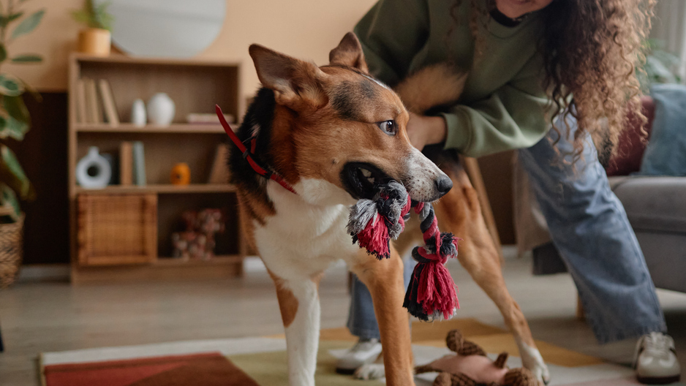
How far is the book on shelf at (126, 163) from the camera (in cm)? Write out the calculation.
Opposite edges: (126, 141), (126, 185)
Physical span: about 24.6 cm
Span in pixels = 185 - 141 = 44 px
Focal length: about 690 px
Depth = focal length * physical span / span in pixels = 690 * 24.6 / 44 = 385.8 cm
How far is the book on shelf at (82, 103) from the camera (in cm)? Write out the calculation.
Opposite edges: (78, 78), (82, 123)
Physical span: about 24.1 cm
Span in pixels = sqrt((82 - 78)^2 + (123 - 78)^2) = 45 px
Depth = focal length * physical span / span in pixels = 690 * 24.1 / 45 = 369.5 cm
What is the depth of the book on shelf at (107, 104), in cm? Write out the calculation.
Opposite edges: (101, 79), (113, 124)
Physical span: about 25.8 cm
Span in pixels = sqrt((113 - 101)^2 + (124 - 79)^2) = 47 px
Depth = focal length * physical span / span in pixels = 690 * 25.8 / 47 = 378.8 cm
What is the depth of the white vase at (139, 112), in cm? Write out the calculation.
Opposite edges: (138, 98), (138, 125)
Physical span: about 15.3 cm
Span in pixels = 125 - 98 = 27 px
Depth = focal length * physical span / span in pixels = 690 * 15.3 / 27 = 391.0 cm
